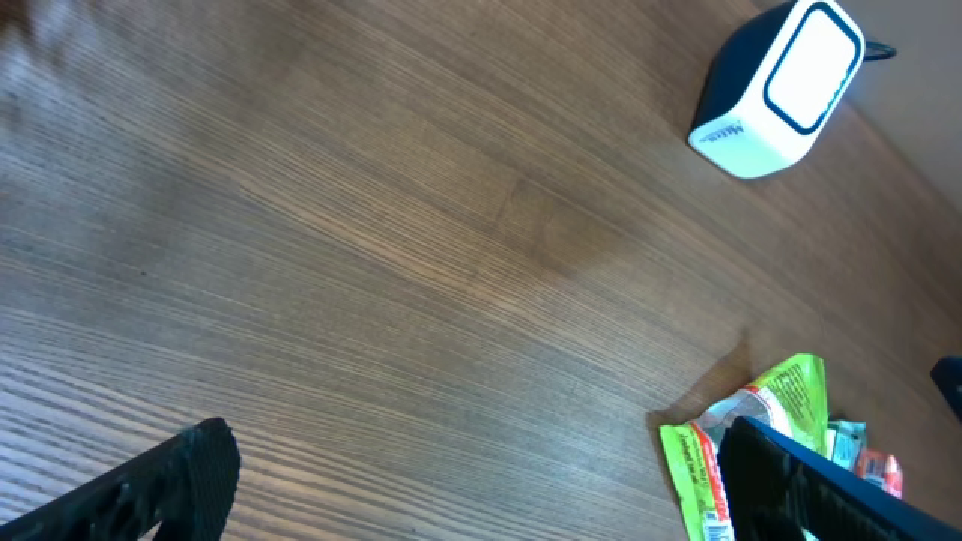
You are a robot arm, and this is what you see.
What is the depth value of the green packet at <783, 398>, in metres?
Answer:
0.421 m.
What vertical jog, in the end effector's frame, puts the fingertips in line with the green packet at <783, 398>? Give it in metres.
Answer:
Down 0.213 m.
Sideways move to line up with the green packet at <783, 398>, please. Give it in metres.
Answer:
Right 0.263 m.
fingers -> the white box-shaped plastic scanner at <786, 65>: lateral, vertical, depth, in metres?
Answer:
Right 0.234 m; up 0.052 m; forward 0.333 m.
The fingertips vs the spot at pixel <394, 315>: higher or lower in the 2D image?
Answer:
Lower.
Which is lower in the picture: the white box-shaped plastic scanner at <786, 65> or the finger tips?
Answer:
The finger tips.
